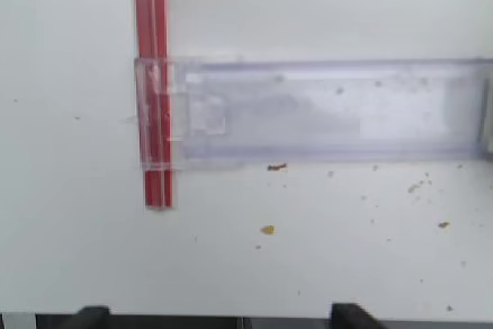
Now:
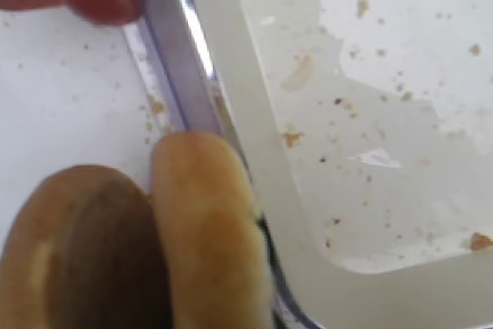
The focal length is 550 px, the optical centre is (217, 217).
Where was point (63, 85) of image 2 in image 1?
out of view
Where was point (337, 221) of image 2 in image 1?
out of view
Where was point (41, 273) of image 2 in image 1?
out of view
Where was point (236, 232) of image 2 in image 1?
out of view
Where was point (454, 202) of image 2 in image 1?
out of view
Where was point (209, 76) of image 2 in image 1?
out of view
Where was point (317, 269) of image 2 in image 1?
out of view
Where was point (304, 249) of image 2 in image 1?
out of view
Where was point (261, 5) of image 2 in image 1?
out of view
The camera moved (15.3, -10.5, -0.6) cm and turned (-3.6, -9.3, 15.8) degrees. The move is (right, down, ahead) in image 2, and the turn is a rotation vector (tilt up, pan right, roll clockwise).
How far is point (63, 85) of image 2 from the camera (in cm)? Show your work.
Match in image 1: out of view, so can't triangulate
Estimated depth ≈ 15.5 cm
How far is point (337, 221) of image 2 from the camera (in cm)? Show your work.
Match in image 1: out of view, so can't triangulate
Estimated depth ≈ 16.4 cm
